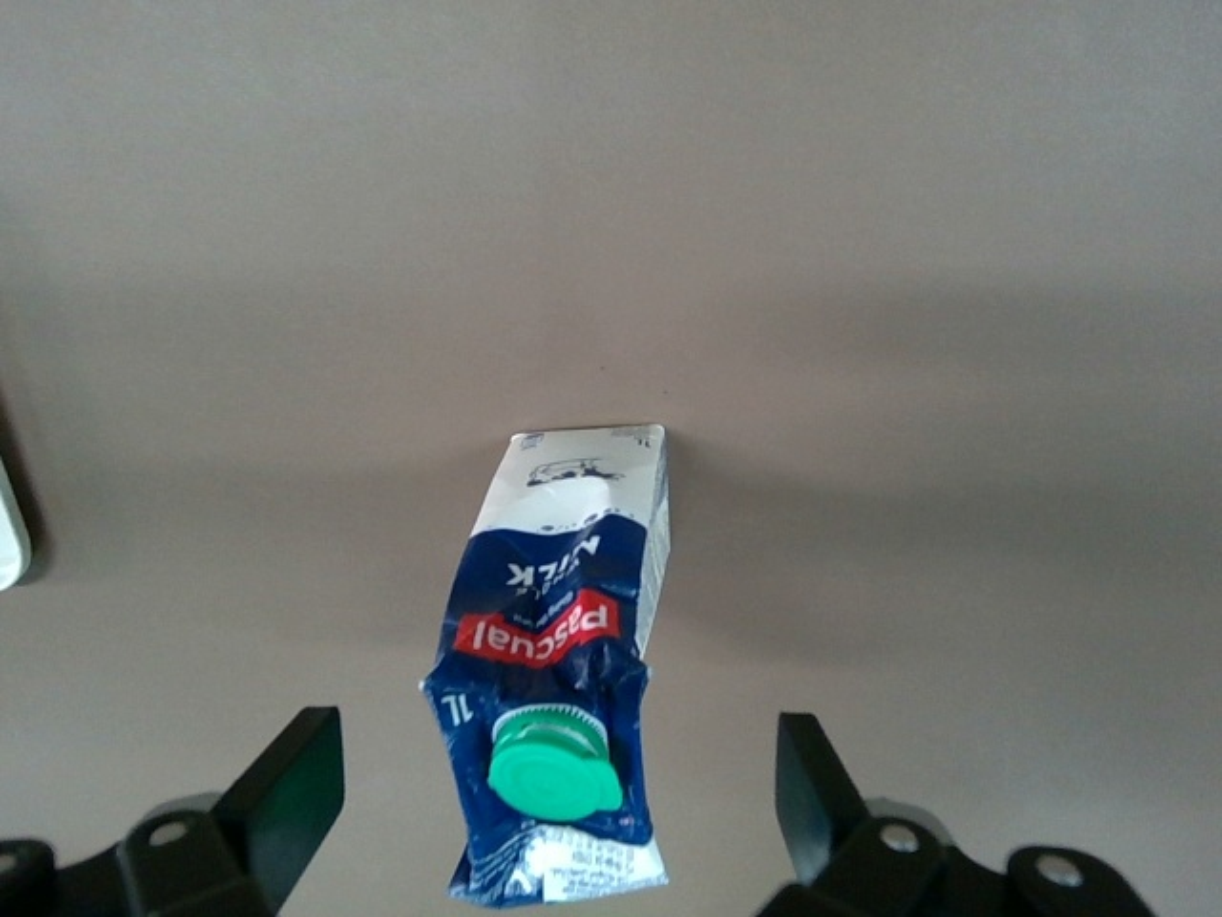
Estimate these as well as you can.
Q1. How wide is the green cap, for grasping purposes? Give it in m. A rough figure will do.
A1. 0.03 m

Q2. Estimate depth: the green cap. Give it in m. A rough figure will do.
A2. 0.19 m

